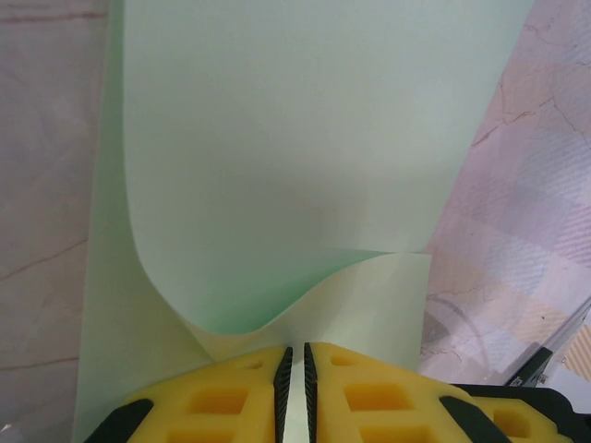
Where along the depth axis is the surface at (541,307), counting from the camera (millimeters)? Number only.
294
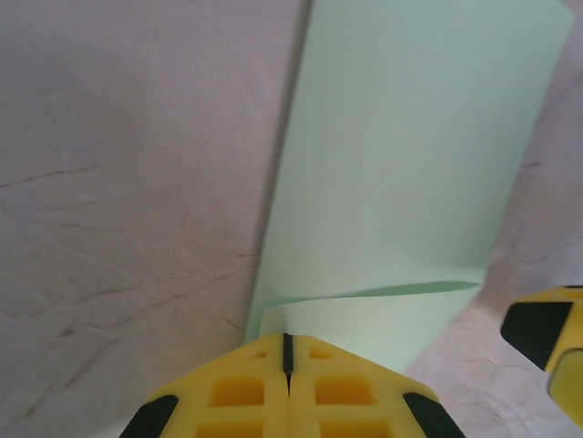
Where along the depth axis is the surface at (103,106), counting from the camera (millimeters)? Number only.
66
